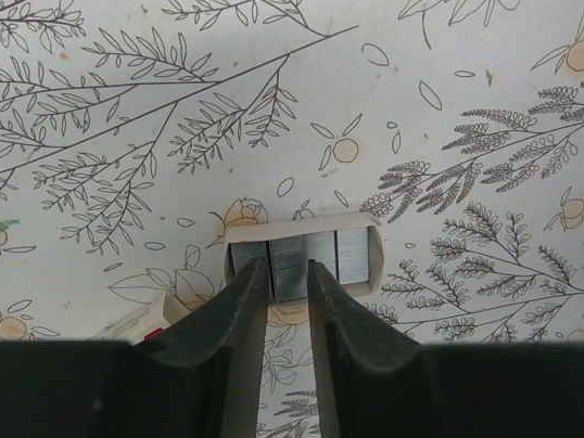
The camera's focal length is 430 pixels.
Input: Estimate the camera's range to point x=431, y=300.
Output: Depth: 18.4 centimetres.
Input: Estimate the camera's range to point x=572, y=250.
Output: Depth: 18.0 centimetres.
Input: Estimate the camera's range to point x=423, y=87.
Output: Depth: 14.7 centimetres.
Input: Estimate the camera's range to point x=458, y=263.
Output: Depth: 17.7 centimetres.
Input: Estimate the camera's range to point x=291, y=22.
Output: Depth: 13.6 centimetres.
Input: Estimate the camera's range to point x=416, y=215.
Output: Depth: 16.7 centimetres.
